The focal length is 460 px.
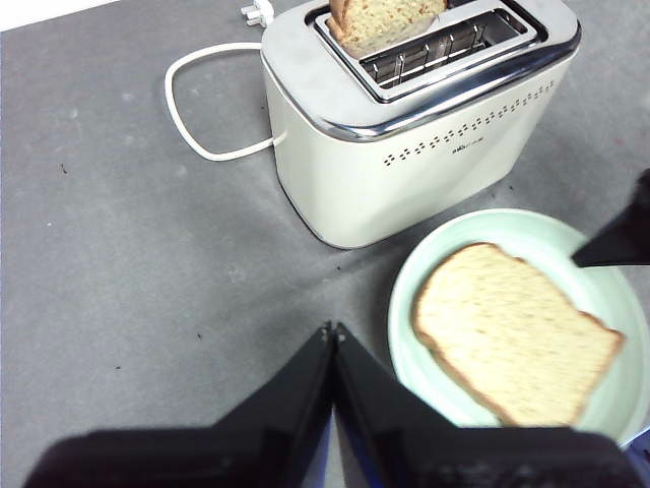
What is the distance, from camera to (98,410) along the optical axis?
0.40 metres

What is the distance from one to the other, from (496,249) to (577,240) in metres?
0.07

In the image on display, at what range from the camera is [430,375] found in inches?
15.22

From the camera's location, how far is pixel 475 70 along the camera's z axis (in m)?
0.34

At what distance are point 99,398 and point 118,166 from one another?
0.26 metres

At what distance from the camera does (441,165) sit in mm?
389

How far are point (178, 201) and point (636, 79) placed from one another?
0.60m

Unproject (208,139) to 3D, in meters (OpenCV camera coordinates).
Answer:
(-0.148, -0.126, 0.555)

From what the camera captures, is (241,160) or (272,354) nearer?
(272,354)

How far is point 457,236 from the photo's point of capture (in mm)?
415

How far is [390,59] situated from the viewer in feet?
1.21

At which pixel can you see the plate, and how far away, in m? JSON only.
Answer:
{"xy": [447, 244], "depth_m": 0.412}

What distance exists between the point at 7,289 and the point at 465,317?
17.01 inches

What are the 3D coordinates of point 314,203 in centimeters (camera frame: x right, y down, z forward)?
(-1.6, -3.7, 41.8)

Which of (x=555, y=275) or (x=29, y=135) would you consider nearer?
(x=555, y=275)

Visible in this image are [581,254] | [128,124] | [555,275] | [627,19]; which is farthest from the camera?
[627,19]

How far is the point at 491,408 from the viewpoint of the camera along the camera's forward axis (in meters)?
0.35

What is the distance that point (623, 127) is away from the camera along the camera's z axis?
1.860 ft
